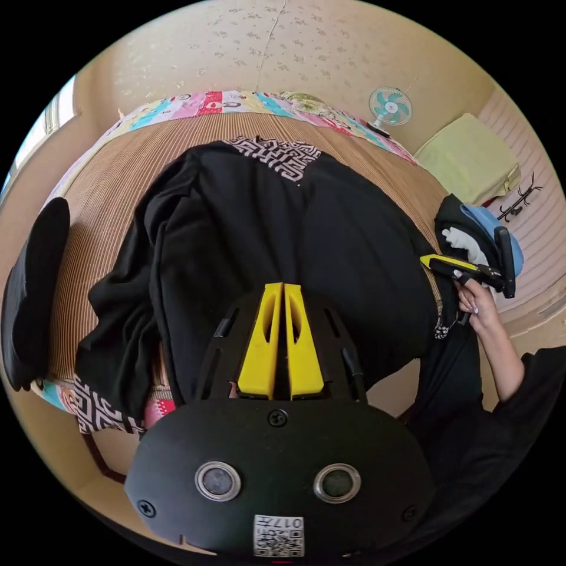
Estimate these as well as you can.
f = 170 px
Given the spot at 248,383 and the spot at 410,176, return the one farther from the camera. spot at 410,176
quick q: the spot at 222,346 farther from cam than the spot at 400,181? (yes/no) no
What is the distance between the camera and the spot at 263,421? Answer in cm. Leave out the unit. 4.4
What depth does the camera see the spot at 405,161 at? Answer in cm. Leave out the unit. 67.6
